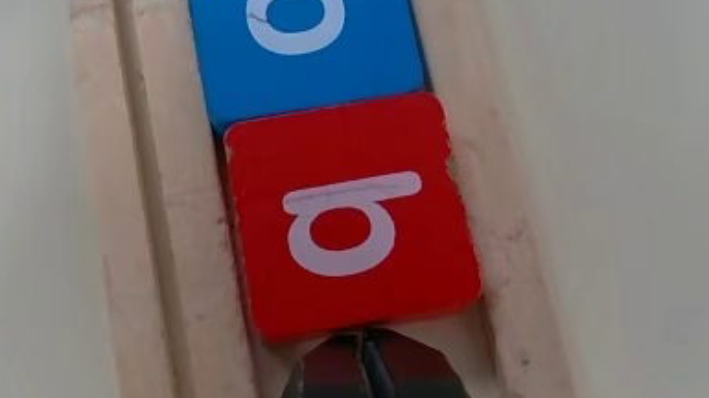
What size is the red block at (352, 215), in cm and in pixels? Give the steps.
Actual size ≈ 2.9 cm
Edges: (238, 235), (459, 198)
Size in the image = √((459 - 238)² + (235 - 198)²) = 224 px
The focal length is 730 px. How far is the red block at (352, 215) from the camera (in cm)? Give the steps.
Distance from the camera = focal length × actual size / size in the image = 730 × 2.9 / 224 = 9.5 cm
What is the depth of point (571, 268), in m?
0.110
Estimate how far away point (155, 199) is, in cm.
10.5
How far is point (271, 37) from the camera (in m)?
0.103
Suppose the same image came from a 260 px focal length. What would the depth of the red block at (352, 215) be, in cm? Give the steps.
Distance from the camera = focal length × actual size / size in the image = 260 × 2.9 / 224 = 3.4 cm
